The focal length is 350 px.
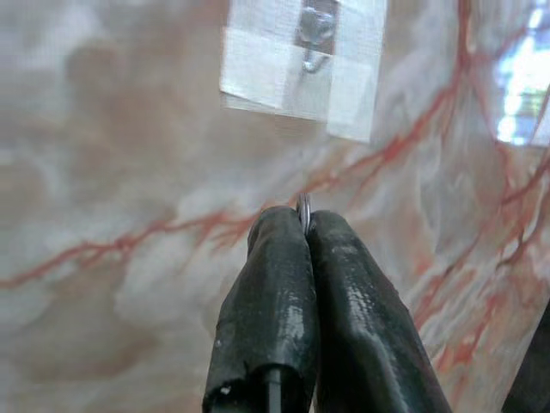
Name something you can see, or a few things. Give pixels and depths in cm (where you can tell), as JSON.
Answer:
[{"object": "small metal hook", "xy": [315, 39], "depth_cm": 17.2}, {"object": "thin silver key ring", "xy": [302, 209]}]

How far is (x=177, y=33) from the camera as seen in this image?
5.61 inches

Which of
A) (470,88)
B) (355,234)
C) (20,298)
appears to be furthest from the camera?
(470,88)

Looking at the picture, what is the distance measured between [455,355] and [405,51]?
0.345 m

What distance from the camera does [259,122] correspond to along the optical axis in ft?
0.569

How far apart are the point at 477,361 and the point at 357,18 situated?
44.0 centimetres

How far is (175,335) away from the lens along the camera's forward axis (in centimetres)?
19.3

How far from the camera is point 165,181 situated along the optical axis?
6.35 inches

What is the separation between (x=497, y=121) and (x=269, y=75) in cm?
21.5

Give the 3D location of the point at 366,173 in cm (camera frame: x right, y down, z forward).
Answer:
(6.0, -1.9, 22.2)

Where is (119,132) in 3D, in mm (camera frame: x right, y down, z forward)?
(-64, -29, 145)

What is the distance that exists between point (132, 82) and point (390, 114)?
5.92 inches

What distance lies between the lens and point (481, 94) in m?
0.255

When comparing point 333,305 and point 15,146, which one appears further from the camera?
point 15,146

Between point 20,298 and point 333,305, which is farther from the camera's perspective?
point 20,298

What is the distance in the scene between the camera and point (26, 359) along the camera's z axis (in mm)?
159

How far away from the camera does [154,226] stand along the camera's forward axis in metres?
0.166

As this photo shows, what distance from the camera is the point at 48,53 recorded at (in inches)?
4.95
